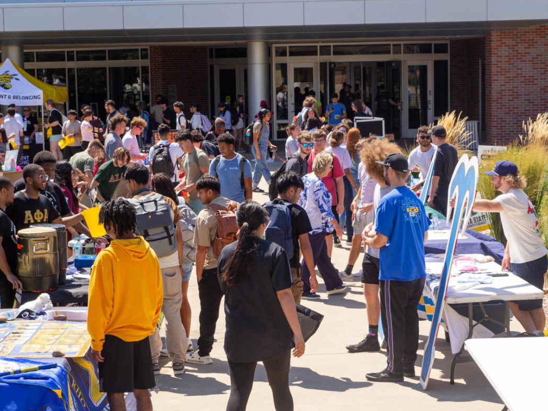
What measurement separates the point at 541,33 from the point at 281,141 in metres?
9.94

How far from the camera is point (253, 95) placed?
24118 mm

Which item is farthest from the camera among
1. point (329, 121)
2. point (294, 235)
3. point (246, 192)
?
point (329, 121)

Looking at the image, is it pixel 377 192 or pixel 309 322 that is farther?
pixel 377 192

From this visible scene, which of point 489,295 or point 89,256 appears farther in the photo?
point 89,256

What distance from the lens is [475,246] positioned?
782cm

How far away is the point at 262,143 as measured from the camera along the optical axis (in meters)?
16.1

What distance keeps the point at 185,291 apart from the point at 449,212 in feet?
10.1

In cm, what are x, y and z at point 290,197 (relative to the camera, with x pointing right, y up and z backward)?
(16, 8, -689)

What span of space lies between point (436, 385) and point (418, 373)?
0.97ft

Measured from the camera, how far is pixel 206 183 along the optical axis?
667cm

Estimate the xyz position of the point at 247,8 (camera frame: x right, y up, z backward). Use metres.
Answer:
(-0.81, 5.99, -21.90)

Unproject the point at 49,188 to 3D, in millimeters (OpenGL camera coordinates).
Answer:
(-2274, 170, -7273)

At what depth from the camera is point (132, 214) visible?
4.95 m

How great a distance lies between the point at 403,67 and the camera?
2796 centimetres

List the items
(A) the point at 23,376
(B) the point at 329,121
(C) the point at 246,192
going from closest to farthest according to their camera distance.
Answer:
1. (A) the point at 23,376
2. (C) the point at 246,192
3. (B) the point at 329,121

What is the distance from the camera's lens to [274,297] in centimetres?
476

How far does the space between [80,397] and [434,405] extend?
2.75 meters

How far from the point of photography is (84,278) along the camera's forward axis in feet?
22.8

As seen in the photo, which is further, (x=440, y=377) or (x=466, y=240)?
(x=466, y=240)

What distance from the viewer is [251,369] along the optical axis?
4808 millimetres

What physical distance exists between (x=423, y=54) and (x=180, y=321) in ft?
77.0

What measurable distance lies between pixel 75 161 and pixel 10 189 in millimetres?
4487
